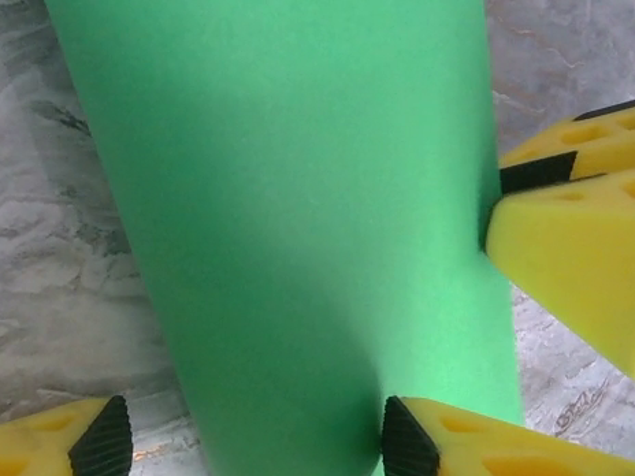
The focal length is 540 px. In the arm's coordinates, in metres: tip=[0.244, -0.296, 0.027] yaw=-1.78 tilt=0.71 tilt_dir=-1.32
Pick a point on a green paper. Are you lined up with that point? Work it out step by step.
Green paper: at (325, 293)
Going straight down, the gripper lands at: (248, 422)
Error right in the picture: about 0.010 m
Error up in the picture: about 0.024 m
Picture right, in the arm's axes = (cos(yaw), sin(yaw)) = (cos(-1.78), sin(-1.78)) = (-0.208, -0.978)
Picture up, in the arm's axes = (-sin(yaw), cos(yaw)) = (0.978, -0.208)
Move = error right * picture right + error up * picture up = 0.010 * (-0.208, -0.978) + 0.024 * (0.978, -0.208) = (0.021, -0.015) m
Target = tip + move = (0.244, -0.296) + (0.021, -0.015) = (0.265, -0.311) m
Length of the move = sqrt(0.021^2 + (-0.015)^2) = 0.026 m
Lined up (within 0.02 m)? 0.026 >= 0.02, so no
